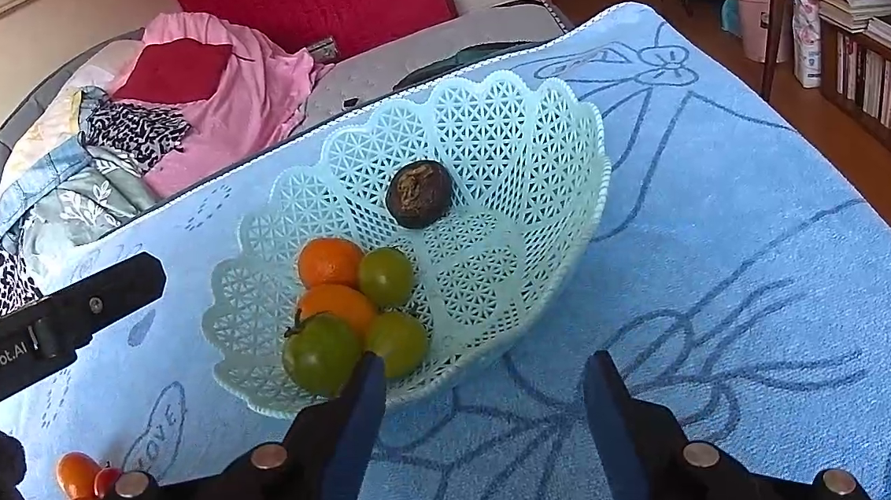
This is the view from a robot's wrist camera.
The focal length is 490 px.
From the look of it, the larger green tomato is 7 inches from the camera.
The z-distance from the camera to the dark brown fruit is 11 inches.
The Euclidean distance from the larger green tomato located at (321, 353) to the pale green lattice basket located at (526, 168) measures 6 inches.
